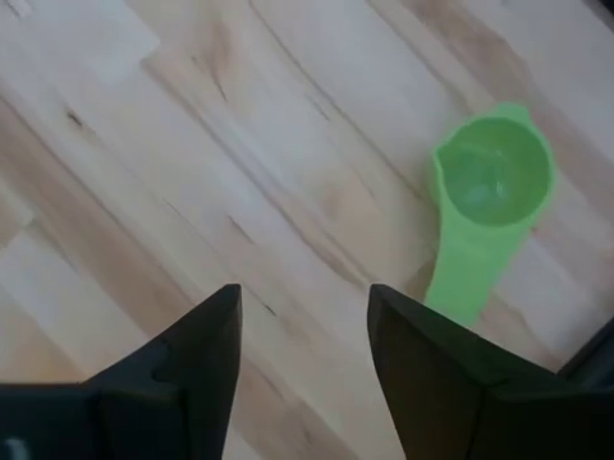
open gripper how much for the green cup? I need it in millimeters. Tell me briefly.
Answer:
Somewhere near 59 millimetres.
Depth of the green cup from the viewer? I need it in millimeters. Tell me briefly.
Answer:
Maybe 253 millimetres.
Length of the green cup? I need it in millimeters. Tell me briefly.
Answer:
Maybe 101 millimetres.
